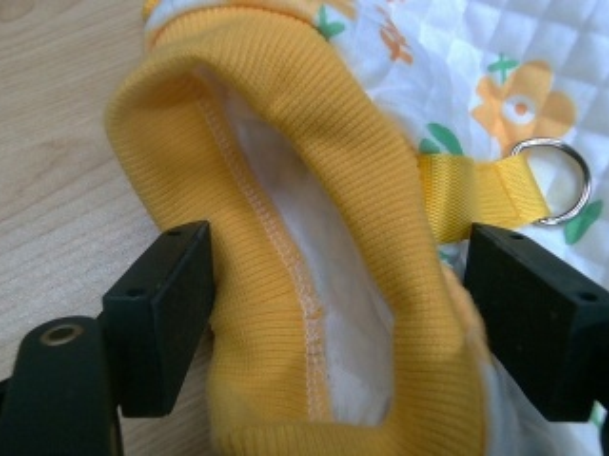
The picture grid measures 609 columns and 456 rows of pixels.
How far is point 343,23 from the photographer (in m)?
0.087

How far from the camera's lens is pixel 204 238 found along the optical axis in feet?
0.275

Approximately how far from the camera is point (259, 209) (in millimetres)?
89

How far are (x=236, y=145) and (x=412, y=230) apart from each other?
4.1cm

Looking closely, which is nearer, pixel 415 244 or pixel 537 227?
pixel 415 244

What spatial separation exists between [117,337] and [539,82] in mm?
124

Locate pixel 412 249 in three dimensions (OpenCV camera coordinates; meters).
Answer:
(0.018, 0.004, 0.070)

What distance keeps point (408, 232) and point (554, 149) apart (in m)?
0.074

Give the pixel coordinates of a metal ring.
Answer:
[552, 179]

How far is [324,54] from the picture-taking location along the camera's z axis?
0.237ft

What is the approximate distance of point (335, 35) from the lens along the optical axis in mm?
85

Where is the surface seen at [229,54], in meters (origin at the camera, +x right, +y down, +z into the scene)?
(-0.013, -0.030, 0.070)

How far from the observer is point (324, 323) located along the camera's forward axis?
85 mm

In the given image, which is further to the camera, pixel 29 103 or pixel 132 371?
pixel 29 103

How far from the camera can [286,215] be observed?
0.088 m

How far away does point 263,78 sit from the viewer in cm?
7.1

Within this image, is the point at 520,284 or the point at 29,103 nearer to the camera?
the point at 520,284

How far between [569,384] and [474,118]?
0.263ft
